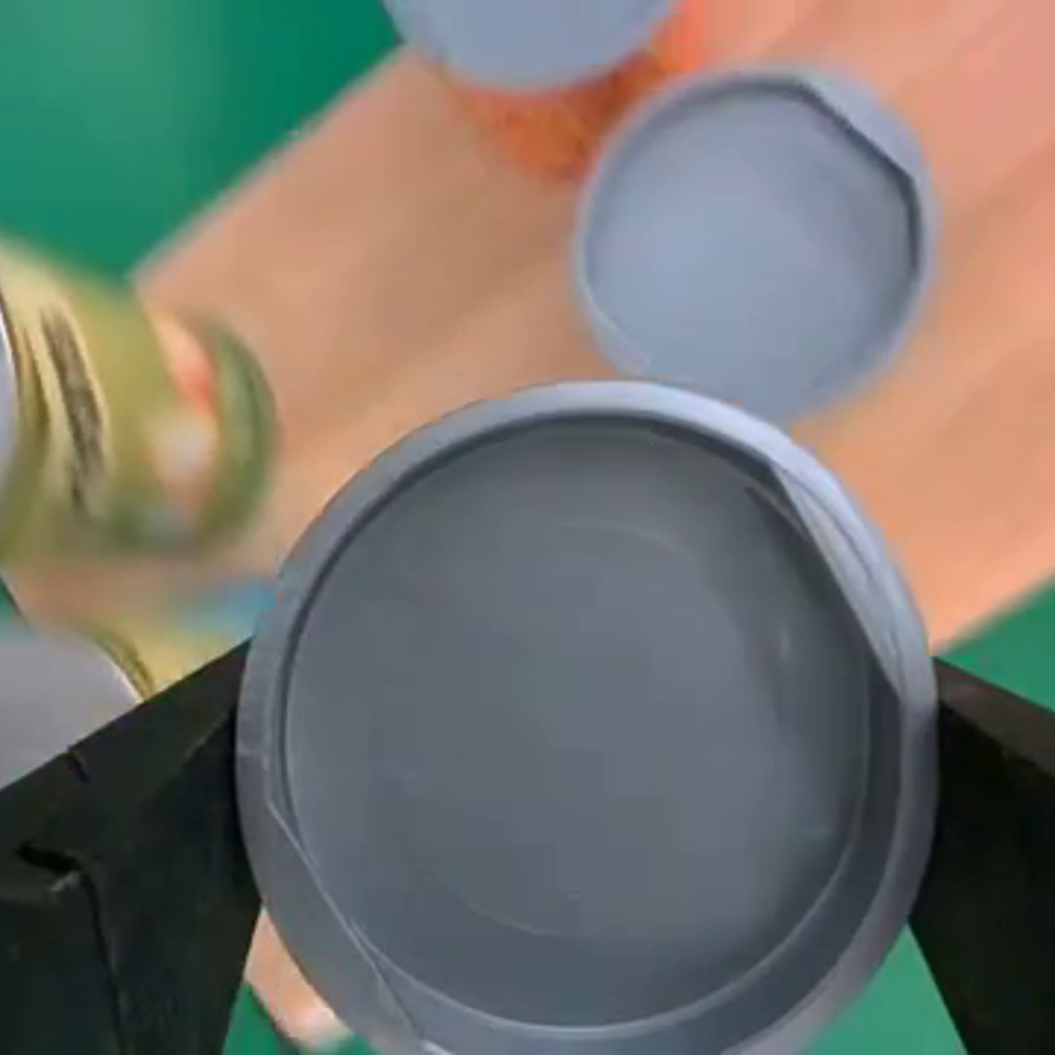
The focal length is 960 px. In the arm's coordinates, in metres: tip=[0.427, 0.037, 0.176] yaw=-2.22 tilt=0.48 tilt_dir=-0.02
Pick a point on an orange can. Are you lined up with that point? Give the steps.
Orange can: pixel (552, 63)
Going straight down, the gripper lands at: (595, 682)
Offset right in the image ≈ -0.022 m
Offset up in the image ≈ 0.108 m
Image right, in the arm's axes = (cos(yaw), sin(yaw)) = (cos(-2.22), sin(-2.22)) = (-0.605, -0.797)
Image up, in the arm's axes = (-sin(yaw), cos(yaw)) = (0.797, -0.605)
Move = offset right · image right + offset up · image up = -0.022 · (-0.605, -0.797) + 0.108 · (0.797, -0.605) = (0.099, -0.048) m
Target = tip + move = (0.427, 0.037) + (0.099, -0.048) = (0.526, -0.011) m
Length of the move = √(0.099² + (-0.048)²) = 0.110 m
Lined up (within 0.02 m)? 0.110 ≥ 0.02, so no
